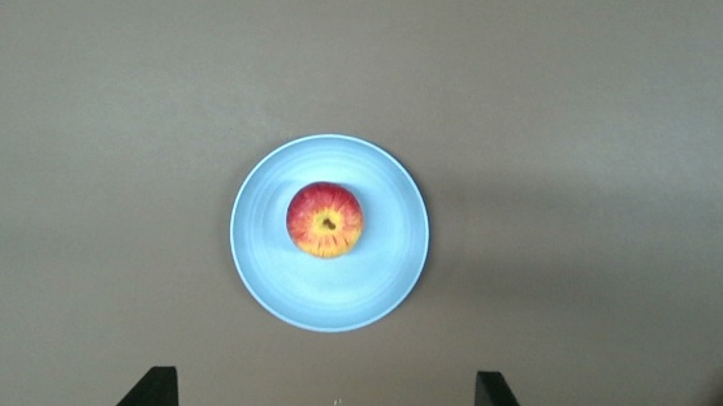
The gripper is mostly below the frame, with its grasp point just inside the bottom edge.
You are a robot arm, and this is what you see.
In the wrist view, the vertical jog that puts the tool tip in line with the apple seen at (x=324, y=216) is 3.0cm up.
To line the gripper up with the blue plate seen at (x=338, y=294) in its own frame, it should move 1.2cm left and 5.9cm down.
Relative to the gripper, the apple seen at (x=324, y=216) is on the left.
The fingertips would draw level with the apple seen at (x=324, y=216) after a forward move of 30.4cm.
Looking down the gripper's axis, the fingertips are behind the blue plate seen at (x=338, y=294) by 36.3cm.
